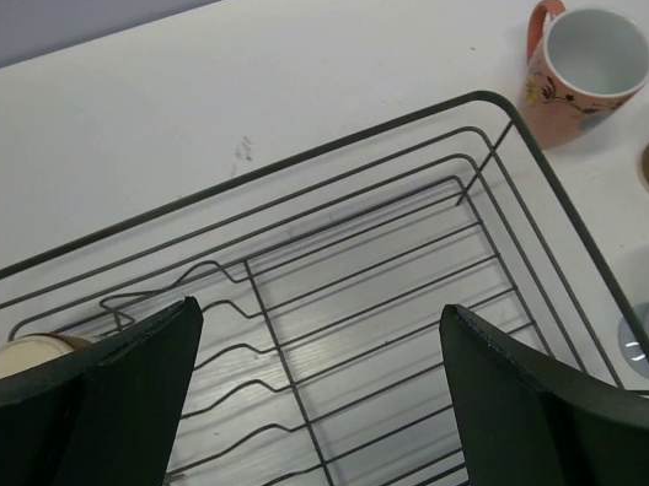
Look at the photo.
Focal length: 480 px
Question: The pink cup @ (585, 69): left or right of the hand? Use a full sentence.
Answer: To bring the tool in line with the pink cup @ (585, 69), nudge it right.

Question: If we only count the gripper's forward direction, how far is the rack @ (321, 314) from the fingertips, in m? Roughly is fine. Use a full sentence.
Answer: Along the gripper's pointing direction, the rack @ (321, 314) lies ahead of the fingertips by 0.13 metres.

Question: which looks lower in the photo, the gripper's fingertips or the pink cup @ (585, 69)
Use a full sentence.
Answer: The gripper's fingertips are lower in the photo.

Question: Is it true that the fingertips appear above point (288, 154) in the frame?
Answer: No.

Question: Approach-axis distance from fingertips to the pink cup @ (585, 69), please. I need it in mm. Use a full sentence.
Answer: Depth-wise, along the approach, the pink cup @ (585, 69) lies in front of the fingers by 293 millimetres.

